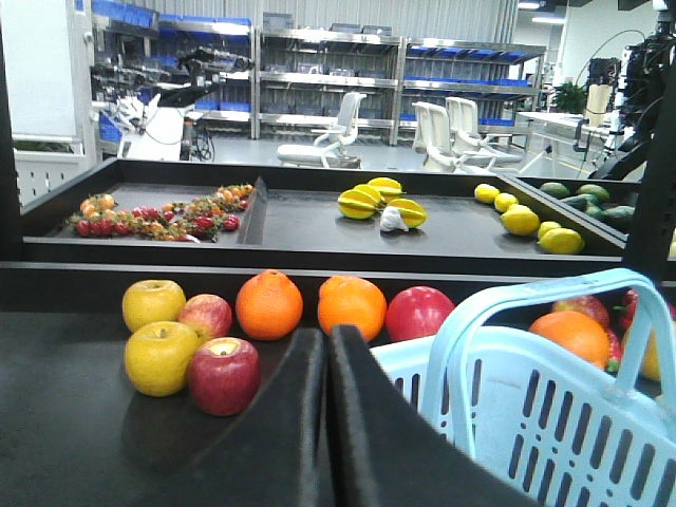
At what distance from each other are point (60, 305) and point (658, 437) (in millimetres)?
714

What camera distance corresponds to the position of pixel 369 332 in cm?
67.5

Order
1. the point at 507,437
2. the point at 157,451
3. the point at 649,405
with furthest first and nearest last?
1. the point at 157,451
2. the point at 507,437
3. the point at 649,405

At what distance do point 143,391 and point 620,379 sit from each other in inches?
17.77

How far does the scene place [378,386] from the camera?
8.8cm

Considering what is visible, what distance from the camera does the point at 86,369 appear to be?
0.616 meters

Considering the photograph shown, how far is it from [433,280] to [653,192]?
364 millimetres

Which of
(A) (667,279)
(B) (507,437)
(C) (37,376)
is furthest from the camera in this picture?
(A) (667,279)

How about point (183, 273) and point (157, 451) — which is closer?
point (157, 451)

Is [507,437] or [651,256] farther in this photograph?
[651,256]

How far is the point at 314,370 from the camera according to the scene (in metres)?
0.096

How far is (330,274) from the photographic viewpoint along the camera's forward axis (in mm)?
773

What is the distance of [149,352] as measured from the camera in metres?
0.555

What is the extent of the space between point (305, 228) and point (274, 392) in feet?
3.582

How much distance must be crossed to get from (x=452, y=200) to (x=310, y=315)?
0.863 metres

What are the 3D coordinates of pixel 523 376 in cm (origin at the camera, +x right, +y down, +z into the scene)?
(16.7, 12.4, 44.4)

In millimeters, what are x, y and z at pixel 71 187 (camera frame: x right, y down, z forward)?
(-555, -92, 1160)

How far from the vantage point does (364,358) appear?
0.329 ft

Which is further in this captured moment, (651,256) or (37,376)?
(651,256)

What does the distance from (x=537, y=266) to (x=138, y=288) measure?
630 millimetres

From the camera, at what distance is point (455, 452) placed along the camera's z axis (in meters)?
0.069

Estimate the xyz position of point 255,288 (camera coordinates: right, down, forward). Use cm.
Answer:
(-9.1, 7.8, 69.0)

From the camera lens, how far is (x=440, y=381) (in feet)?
0.925
